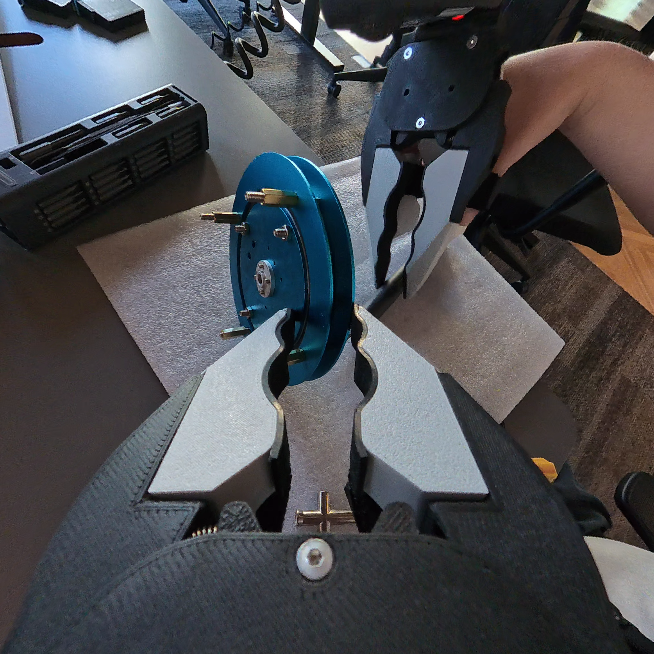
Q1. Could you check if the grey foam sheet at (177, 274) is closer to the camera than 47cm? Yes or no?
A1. Yes.

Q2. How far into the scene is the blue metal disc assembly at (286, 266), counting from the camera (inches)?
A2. 6in.

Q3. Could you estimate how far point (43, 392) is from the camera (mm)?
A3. 176mm.

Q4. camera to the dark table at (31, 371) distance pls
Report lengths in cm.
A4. 18cm.

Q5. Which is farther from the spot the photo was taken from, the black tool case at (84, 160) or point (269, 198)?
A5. The black tool case at (84, 160).

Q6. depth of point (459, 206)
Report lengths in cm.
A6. 20cm.

